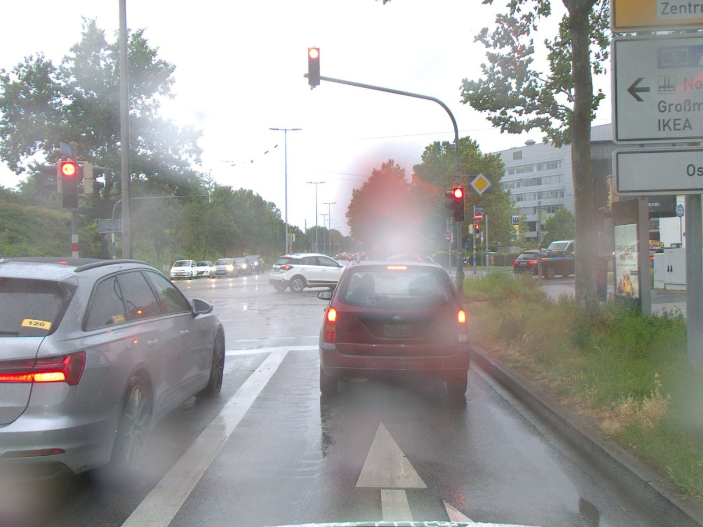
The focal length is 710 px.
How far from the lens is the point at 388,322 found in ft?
24.0

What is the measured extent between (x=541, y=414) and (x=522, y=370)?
0.85 m

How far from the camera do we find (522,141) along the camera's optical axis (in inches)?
323

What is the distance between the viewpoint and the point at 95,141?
210 ft

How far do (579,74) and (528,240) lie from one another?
1.89 m

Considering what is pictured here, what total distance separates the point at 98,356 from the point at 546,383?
5281 mm

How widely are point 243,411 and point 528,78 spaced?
4741 mm

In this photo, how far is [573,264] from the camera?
8.20 metres

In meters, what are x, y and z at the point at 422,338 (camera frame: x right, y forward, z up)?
(0.73, 7.26, -0.73)

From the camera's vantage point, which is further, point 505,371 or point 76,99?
point 76,99

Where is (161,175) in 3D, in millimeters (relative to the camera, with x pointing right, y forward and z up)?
(-17327, 65487, 7695)

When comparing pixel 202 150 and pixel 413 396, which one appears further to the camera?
pixel 202 150

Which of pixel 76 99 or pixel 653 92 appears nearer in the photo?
pixel 653 92

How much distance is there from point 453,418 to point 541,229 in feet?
8.14

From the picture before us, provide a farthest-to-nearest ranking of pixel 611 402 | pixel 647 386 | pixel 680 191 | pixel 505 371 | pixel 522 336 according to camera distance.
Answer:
pixel 522 336 → pixel 505 371 → pixel 680 191 → pixel 647 386 → pixel 611 402

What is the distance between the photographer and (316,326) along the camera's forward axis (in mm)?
7347

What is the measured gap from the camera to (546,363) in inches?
356

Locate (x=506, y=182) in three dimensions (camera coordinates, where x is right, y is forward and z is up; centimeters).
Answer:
(182, 827, 90)

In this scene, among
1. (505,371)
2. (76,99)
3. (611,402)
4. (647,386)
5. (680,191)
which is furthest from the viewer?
(76,99)

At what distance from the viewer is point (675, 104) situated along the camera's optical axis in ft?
25.6

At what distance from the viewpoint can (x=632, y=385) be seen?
698cm

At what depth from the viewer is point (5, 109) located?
2427 inches

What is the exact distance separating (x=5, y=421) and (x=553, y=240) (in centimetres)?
606
